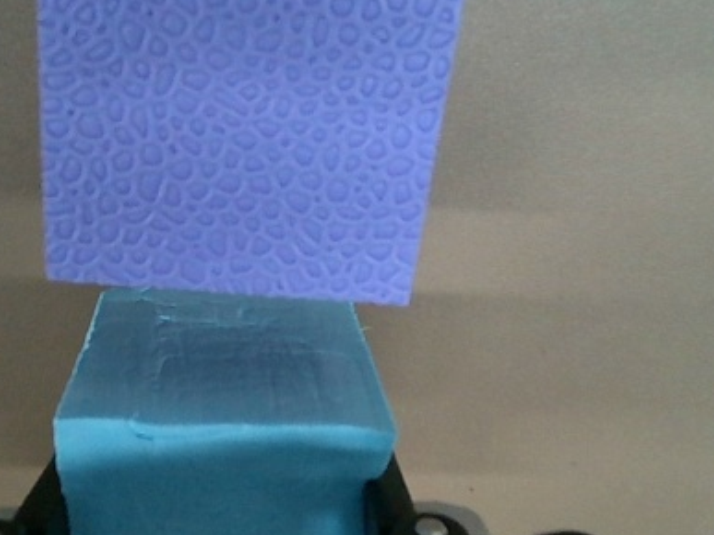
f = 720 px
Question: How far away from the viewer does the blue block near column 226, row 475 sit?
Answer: 0.133 m

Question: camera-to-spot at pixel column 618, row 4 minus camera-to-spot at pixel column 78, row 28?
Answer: 0.064 m

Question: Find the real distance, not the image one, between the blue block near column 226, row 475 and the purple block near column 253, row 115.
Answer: 0.067 m

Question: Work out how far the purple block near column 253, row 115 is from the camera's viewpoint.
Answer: 0.105 m

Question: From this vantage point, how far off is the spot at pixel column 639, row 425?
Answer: 0.218 m

